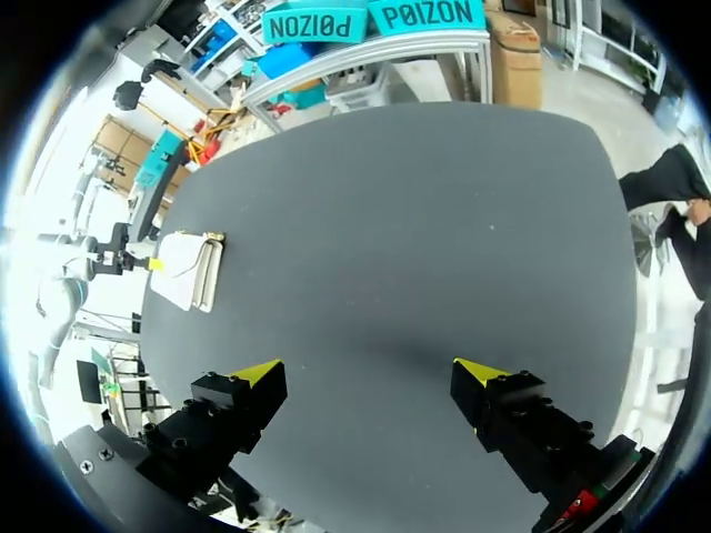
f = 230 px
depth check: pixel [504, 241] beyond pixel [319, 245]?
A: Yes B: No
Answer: B
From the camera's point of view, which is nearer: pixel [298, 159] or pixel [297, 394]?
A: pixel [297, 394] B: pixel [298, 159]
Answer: A
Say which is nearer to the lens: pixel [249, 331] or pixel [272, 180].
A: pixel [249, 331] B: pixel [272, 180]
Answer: A
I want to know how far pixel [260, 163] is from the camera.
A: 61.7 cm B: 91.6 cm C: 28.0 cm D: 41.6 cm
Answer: D
